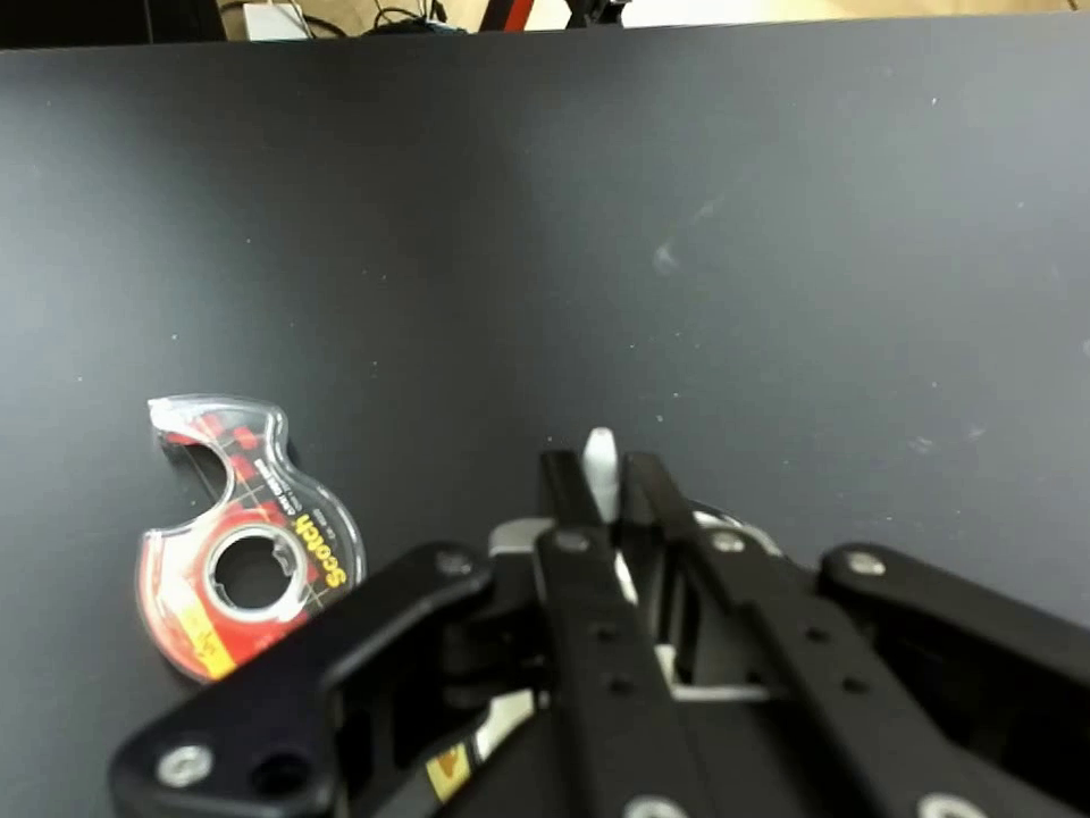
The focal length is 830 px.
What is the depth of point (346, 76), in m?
0.341
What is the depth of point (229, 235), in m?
0.301
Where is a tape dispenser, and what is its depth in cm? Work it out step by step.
Pixel: (277, 507)
Endpoints: (137, 570), (294, 468)
Size in the image = √((294 − 137)² + (570 − 468)²) = 187 px
Actual size ≈ 5.4 cm
Distance = focal length × actual size ÷ size in the image = 830 × 5.4 ÷ 187 = 24.0 cm
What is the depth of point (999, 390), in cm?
36.0
